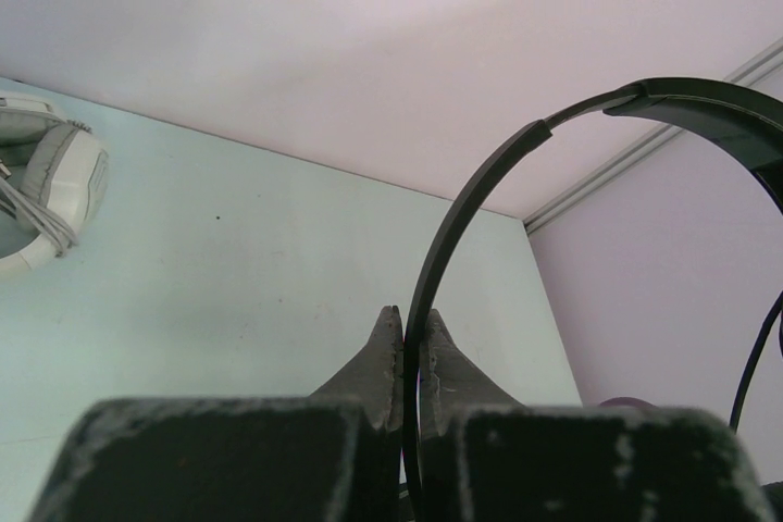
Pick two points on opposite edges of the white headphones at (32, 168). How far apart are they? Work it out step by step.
Real size ≈ 16.6 cm
Opposite edges: (32, 96), (32, 269)
Size in pixels = 269 − 96 = 173 px
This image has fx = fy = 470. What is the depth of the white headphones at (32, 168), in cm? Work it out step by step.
Distance from the camera = focal length × real size ÷ size in pixels = 470 × 16.6 ÷ 173 = 45.1 cm
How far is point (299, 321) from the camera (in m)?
0.608
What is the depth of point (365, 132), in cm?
72.3
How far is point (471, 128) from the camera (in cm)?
76.3
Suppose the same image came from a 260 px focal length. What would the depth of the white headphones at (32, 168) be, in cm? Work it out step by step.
Distance from the camera = focal length × real size ÷ size in pixels = 260 × 16.6 ÷ 173 = 24.9 cm
